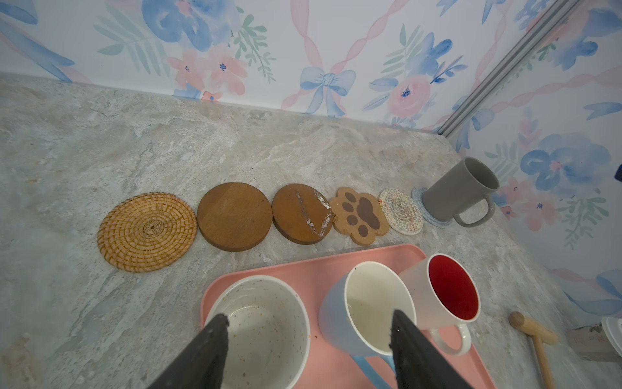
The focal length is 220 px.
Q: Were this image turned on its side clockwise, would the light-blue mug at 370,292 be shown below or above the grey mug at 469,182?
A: above
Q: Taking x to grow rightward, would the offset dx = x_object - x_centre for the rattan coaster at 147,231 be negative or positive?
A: negative
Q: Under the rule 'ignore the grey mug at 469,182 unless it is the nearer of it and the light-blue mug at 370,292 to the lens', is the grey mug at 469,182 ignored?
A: yes
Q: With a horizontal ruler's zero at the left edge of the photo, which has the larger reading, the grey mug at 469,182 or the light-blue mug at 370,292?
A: the grey mug
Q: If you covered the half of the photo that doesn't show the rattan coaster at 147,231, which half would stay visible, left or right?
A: left
